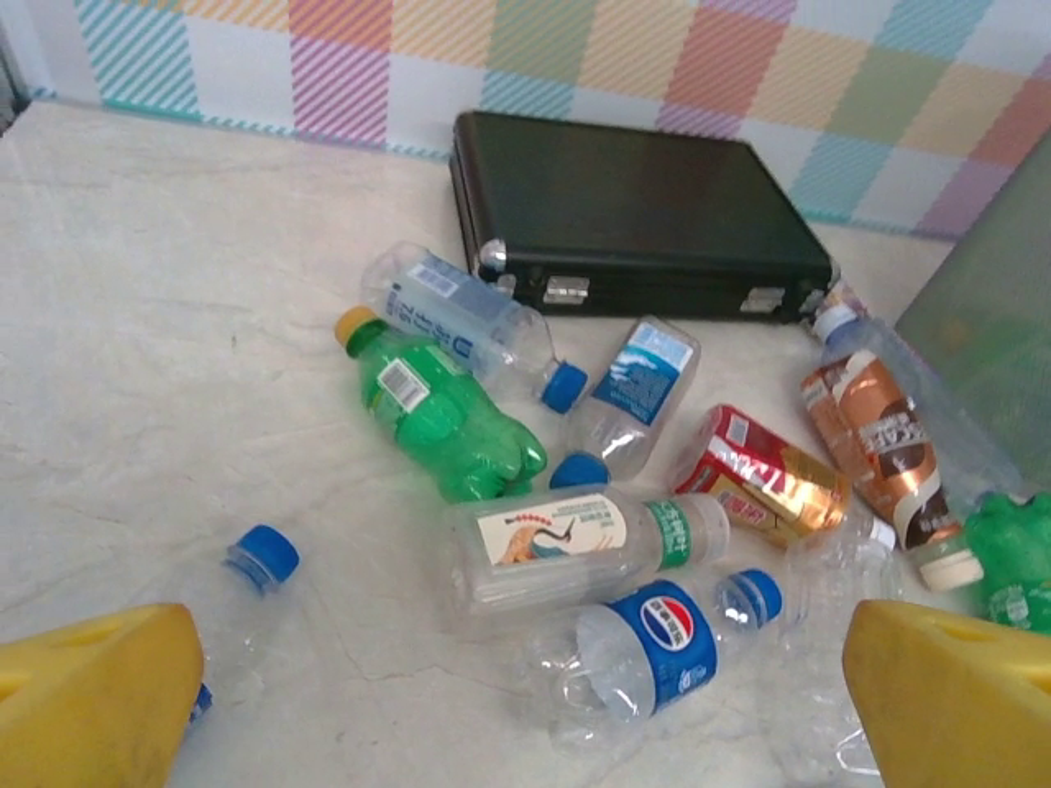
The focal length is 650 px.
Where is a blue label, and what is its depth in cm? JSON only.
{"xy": [677, 639], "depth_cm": 29.9}
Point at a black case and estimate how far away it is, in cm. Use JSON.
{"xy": [588, 220], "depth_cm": 48.9}
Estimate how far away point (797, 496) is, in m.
0.376
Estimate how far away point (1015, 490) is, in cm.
43.1
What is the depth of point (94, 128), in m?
0.549
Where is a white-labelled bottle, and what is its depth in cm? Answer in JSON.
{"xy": [417, 291], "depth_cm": 41.7}
